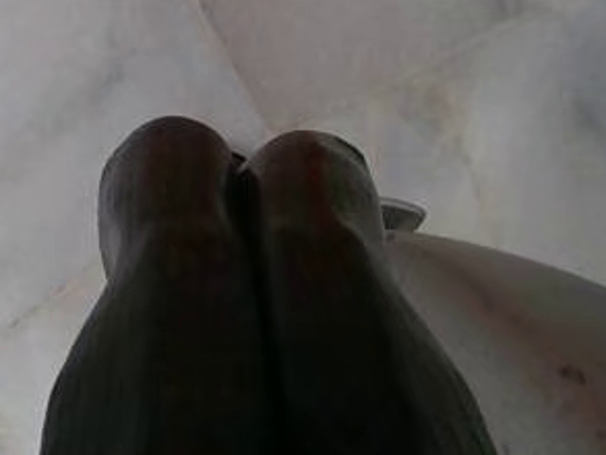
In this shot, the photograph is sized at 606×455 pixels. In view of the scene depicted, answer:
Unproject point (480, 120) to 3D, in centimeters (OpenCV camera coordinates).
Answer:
(13.5, -8.3, 67.0)

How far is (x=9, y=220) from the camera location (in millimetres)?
611

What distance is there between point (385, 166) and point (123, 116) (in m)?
0.205

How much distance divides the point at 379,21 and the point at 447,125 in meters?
0.096

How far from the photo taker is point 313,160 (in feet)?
0.283

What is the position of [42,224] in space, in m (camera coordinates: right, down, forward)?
(-0.197, -0.001, 0.616)

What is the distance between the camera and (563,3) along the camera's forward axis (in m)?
0.671

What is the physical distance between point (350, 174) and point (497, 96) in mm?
608

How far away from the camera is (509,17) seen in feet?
2.180

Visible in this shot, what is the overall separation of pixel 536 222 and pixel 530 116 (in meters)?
0.082

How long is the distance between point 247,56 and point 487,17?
0.188m

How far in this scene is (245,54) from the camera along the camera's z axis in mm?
630

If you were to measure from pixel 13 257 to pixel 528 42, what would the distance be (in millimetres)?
429

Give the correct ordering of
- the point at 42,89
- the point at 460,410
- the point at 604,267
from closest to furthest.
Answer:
the point at 460,410, the point at 42,89, the point at 604,267

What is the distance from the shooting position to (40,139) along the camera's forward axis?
0.608 meters

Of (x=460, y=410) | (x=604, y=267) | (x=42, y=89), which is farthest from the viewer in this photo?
(x=604, y=267)

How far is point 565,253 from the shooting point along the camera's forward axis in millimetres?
696

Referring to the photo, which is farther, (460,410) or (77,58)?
(77,58)

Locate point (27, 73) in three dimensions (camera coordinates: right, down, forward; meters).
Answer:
(-0.206, -0.115, 0.601)

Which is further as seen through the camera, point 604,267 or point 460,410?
point 604,267

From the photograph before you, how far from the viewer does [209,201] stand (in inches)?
3.10

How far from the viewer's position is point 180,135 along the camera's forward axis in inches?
3.53

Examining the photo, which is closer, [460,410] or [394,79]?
[460,410]
